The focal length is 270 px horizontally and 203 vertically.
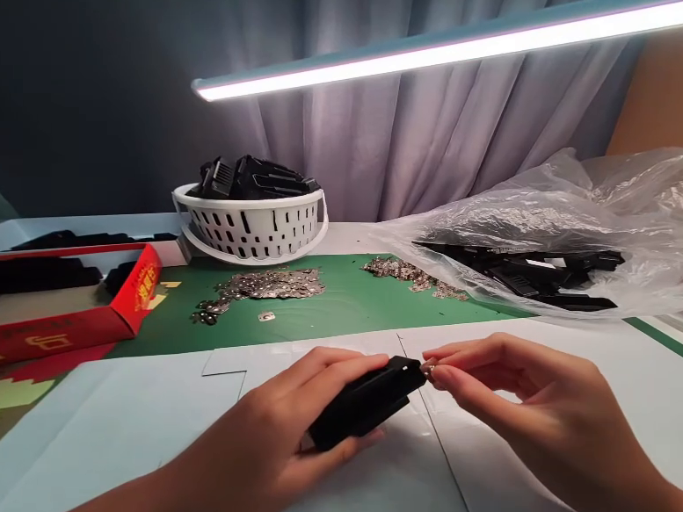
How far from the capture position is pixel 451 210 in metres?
0.36

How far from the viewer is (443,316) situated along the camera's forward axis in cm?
27.0

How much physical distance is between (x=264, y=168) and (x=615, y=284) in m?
0.44

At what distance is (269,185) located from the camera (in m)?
0.33

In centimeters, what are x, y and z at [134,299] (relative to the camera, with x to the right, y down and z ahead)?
(-18.4, 5.2, 27.8)

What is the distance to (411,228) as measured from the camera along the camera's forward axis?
38.1 centimetres

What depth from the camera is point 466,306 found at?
28.3 centimetres

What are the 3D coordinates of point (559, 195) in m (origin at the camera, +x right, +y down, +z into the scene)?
(0.263, -0.098, 0.300)

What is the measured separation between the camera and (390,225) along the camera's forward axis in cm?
39.2

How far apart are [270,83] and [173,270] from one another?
0.30 meters

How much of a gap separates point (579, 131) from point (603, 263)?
386 mm

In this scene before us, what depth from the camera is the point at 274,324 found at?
26.9cm

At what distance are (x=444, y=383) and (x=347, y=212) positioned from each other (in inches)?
20.31

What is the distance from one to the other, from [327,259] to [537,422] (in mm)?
335

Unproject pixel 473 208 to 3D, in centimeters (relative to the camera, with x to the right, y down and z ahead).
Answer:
(17.1, -8.1, 33.6)

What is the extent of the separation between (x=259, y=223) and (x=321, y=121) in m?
0.24

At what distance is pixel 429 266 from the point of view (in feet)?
1.08

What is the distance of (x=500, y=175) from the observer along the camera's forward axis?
492mm
